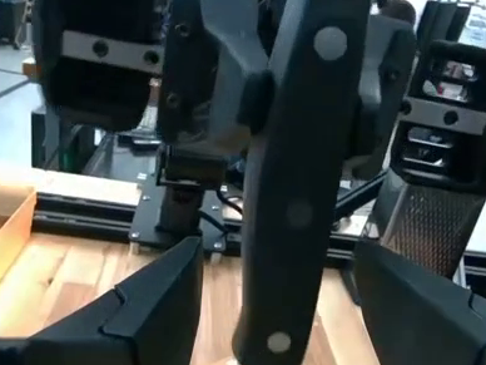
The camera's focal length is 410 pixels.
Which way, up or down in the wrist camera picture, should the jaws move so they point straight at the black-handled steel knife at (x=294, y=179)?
up
